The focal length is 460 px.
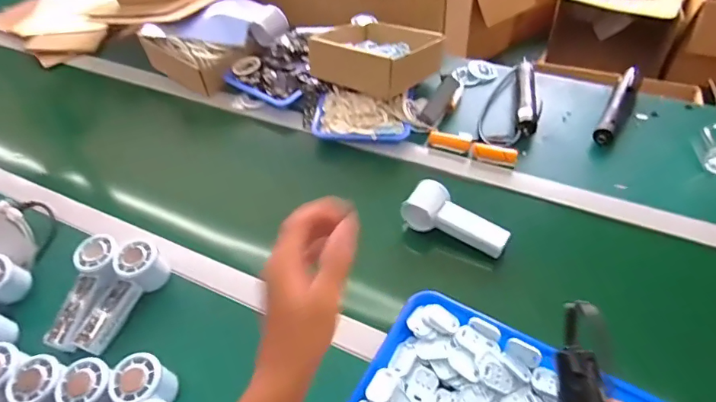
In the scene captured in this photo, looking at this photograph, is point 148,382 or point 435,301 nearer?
point 148,382

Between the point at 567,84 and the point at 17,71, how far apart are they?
1.636 m

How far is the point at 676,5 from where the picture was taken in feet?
5.996

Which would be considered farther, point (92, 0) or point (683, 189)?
point (92, 0)

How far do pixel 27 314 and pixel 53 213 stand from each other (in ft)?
0.585

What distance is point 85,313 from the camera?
1.961 feet

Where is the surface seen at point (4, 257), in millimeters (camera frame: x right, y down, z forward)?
(-482, 77, 623)

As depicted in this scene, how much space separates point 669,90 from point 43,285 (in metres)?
1.711

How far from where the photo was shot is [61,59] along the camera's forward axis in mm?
1054

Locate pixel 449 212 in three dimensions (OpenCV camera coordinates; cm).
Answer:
(13.3, 1.6, 66.9)

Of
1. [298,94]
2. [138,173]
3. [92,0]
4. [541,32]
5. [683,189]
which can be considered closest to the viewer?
[683,189]

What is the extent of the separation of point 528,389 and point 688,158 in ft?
1.637

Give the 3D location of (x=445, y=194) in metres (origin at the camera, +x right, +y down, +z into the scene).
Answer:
(0.129, -0.010, 0.679)

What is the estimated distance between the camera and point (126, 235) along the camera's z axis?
2.355 feet

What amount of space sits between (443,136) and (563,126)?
0.224 meters

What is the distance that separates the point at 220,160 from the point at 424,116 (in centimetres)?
94.1

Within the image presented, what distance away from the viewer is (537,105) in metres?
0.823

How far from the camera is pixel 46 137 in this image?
164.1cm

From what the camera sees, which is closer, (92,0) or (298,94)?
(298,94)

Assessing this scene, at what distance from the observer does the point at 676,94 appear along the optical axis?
57.33 inches

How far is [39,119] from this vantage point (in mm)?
1596

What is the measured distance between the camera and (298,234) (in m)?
0.371

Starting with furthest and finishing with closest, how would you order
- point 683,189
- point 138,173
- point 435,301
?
point 138,173
point 683,189
point 435,301
